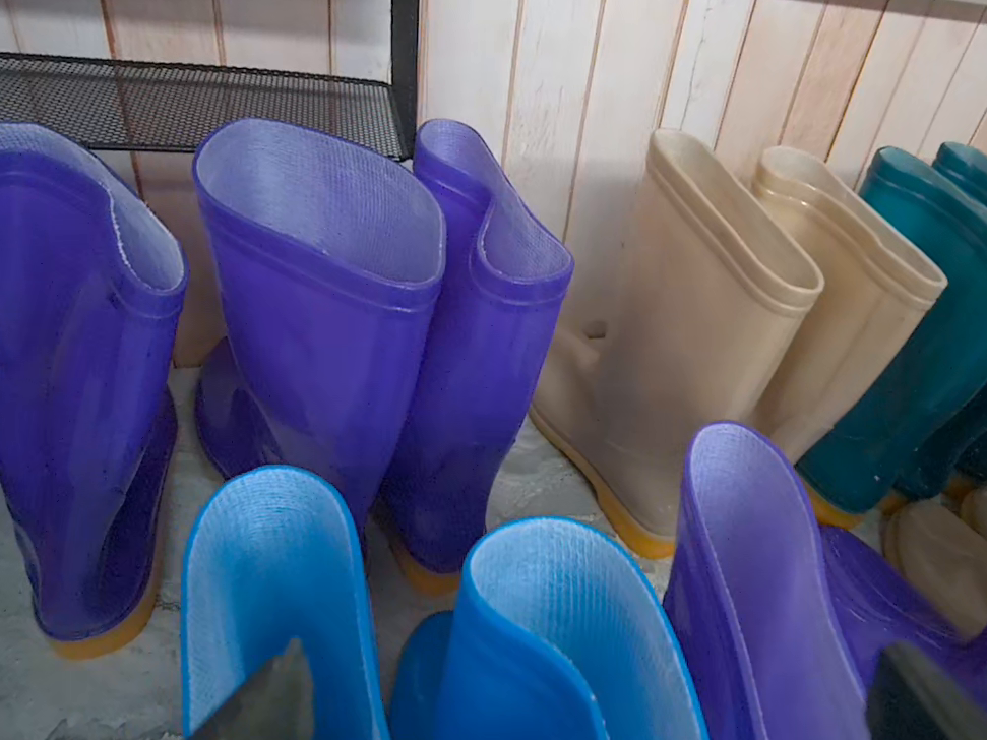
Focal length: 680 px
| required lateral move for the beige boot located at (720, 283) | right |
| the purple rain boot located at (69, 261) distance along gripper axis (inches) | 9 |
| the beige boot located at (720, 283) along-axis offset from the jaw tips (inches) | 11 |
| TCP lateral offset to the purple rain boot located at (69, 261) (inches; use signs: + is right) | -10 |
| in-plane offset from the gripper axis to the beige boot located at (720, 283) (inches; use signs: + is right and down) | [3, 3] |
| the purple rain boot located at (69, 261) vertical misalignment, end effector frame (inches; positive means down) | 2 |
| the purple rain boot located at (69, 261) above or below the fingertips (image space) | above |
